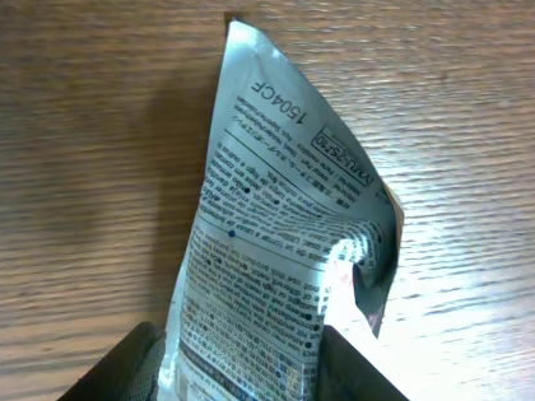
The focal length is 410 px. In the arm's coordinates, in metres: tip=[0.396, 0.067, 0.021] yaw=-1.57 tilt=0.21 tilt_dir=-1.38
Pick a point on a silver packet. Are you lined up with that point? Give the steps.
Silver packet: at (275, 195)
Where the gripper would land: (232, 344)
Offset right in the image ≈ 0.010 m
Offset up in the image ≈ 0.036 m
Image right, in the arm's axes = (cos(yaw), sin(yaw)) = (cos(-1.57), sin(-1.57)) = (0.001, -1.000)
Image up, in the arm's axes = (-sin(yaw), cos(yaw)) = (1.000, 0.001)
Move = offset right * image right + offset up * image up = 0.010 * (0.001, -1.000) + 0.036 * (1.000, 0.001) = (0.036, -0.010) m
New position = tip + move = (0.396, 0.067) + (0.036, -0.010) = (0.432, 0.057) m
Distance to move = sqrt(0.036^2 + (-0.010)^2) = 0.037 m
Lined up (within 0.02 m)? 0.037 >= 0.02, so no
